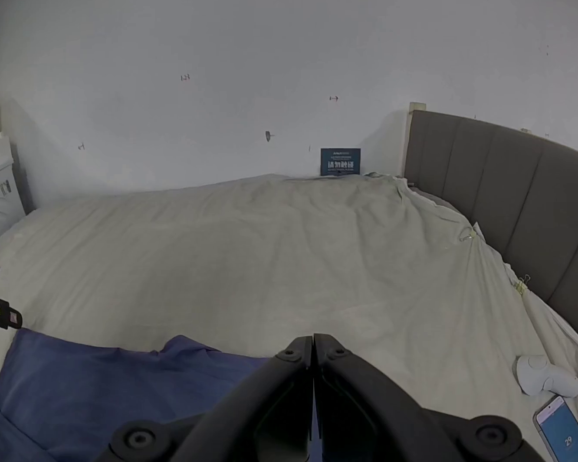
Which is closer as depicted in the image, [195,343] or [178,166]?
[195,343]

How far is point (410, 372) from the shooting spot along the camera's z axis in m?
0.269

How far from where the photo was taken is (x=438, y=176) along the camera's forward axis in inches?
26.76

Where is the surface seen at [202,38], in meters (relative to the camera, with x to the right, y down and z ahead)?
(-0.374, -0.767, 0.763)

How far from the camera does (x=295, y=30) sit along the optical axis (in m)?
0.765

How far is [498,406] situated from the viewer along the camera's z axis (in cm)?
18.4

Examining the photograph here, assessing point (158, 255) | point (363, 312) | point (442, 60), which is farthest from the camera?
point (442, 60)

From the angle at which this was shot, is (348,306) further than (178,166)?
No

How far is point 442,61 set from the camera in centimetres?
79.1

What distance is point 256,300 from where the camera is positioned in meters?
0.413

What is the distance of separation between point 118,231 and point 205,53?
74.6 centimetres

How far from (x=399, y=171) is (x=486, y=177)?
62.6 centimetres

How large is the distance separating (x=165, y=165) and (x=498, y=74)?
1724 millimetres

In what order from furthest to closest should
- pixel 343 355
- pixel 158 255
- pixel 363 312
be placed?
1. pixel 158 255
2. pixel 363 312
3. pixel 343 355

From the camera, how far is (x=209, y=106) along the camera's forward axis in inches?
35.82

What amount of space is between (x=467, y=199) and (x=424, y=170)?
0.866ft

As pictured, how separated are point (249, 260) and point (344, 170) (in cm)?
72.4

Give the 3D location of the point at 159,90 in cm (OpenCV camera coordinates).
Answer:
(-56.9, -58.8, 85.5)

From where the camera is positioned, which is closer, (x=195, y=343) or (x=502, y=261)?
(x=195, y=343)

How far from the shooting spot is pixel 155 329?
0.359 meters

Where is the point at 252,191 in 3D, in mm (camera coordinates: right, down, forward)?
(-132, -142, 877)

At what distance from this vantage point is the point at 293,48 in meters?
0.804

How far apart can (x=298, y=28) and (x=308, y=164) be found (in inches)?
23.17
